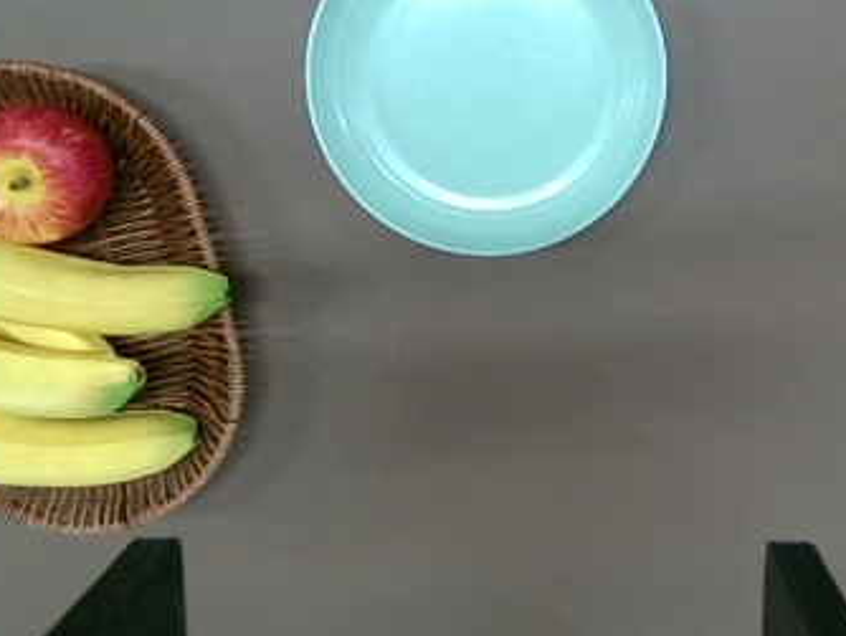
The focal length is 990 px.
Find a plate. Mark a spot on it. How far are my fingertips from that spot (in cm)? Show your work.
Where the fingertips would meet: pixel (478, 562), depth ≈ 16.4 cm
Plate: pixel (485, 46), depth ≈ 55.4 cm
Ahead = object depth - fingertip depth = 55.4 - 16.4 = 39.0 cm
Right of the fingertips ≈ -2.0 cm
Down from the fingertips ≈ -14.3 cm
Straight-line distance = √(ahead² + right² + down²) = √(39.0² + (-2.0)² + (-14.3)²) = 41.6 cm
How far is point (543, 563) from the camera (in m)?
0.61
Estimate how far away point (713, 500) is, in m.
0.60
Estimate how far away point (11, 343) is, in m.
0.52
